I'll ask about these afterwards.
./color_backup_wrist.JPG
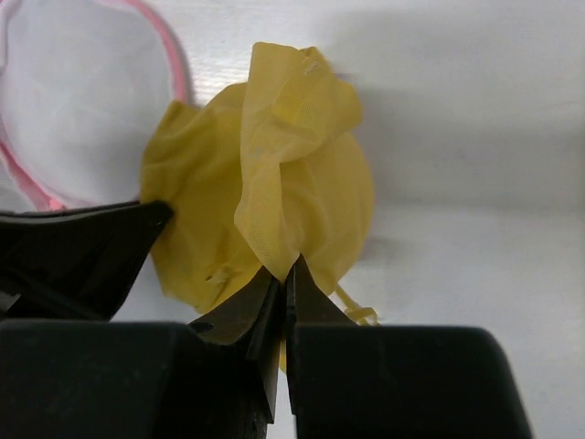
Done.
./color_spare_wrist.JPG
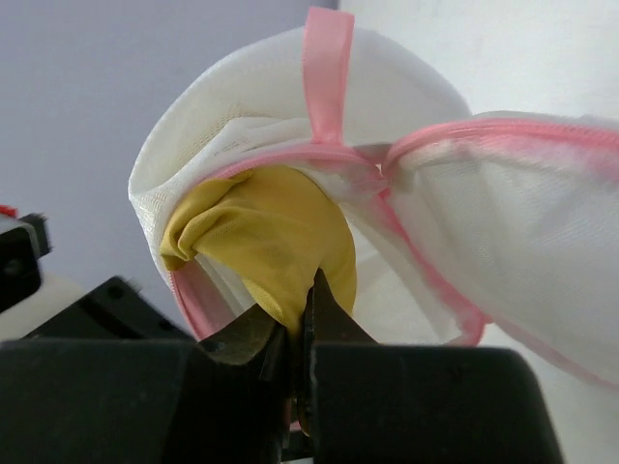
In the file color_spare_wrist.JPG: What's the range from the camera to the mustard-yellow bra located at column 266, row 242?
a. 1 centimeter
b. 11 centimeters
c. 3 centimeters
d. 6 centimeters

b

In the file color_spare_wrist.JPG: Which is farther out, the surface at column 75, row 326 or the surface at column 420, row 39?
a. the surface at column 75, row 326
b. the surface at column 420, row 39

b

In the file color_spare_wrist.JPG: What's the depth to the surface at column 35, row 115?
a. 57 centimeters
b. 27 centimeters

a

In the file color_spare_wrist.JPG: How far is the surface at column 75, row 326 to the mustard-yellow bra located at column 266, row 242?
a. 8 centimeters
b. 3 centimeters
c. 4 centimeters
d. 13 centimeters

d

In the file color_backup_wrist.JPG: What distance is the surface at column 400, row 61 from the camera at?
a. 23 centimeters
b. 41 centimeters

a

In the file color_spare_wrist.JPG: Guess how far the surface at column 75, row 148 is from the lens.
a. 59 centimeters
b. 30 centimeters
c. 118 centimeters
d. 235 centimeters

a

